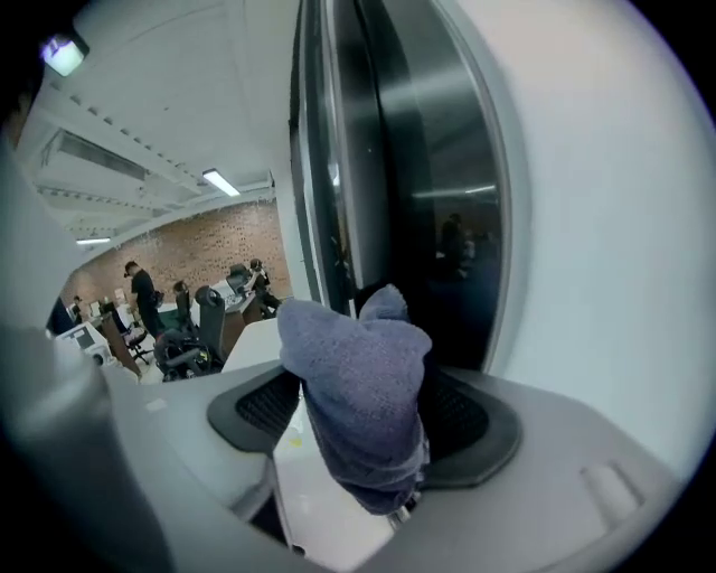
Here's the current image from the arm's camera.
1. Which is the closer of the two, the surface at (281,180) or the blue-grey cloth @ (359,381)?
1) the surface at (281,180)
2) the blue-grey cloth @ (359,381)
2
2. I want the one farther from the camera, the surface at (233,280) or the surface at (470,269).
1) the surface at (470,269)
2) the surface at (233,280)
2
3. Under 3.6 cm from the camera, the surface at (348,381)?
1) No
2) Yes
1
4. Quick one: depth of the surface at (349,158)?
1) 4.6 cm
2) 20.1 cm
3) 9.6 cm
3
5. Is the surface at (328,185) nearer to the camera than the surface at (203,323), or the other way round?
1) the surface at (328,185)
2) the surface at (203,323)
1
6. Give an estimate of the distance between the blue-grey cloth @ (359,381) and the surface at (203,323).
1) 170.4 cm
2) 282.7 cm
1
